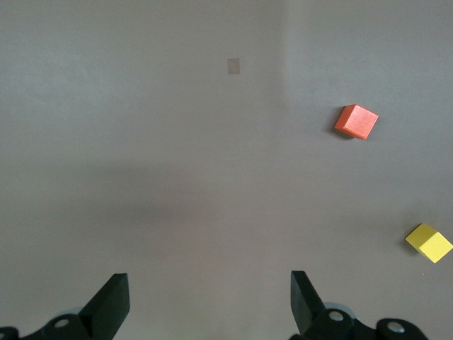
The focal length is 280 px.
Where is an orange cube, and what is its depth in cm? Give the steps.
Position in the image: (356, 122)
Opposite edges: (341, 113), (371, 128)
Size in the image = sqrt((371 - 341)^2 + (128 - 113)^2) = 34 px
Physical size: about 6.1 cm
Distance = focal length * physical size / size in the image = 280 * 6.1 / 34 = 50.2 cm
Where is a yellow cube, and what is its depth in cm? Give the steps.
Position in the image: (425, 239)
Opposite edges: (420, 252), (438, 232)
Size in the image = sqrt((438 - 420)^2 + (252 - 232)^2) = 27 px
Physical size: about 5.2 cm
Distance = focal length * physical size / size in the image = 280 * 5.2 / 27 = 53.9 cm
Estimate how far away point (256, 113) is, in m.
0.549
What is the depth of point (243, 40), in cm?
52.4
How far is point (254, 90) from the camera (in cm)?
54.1
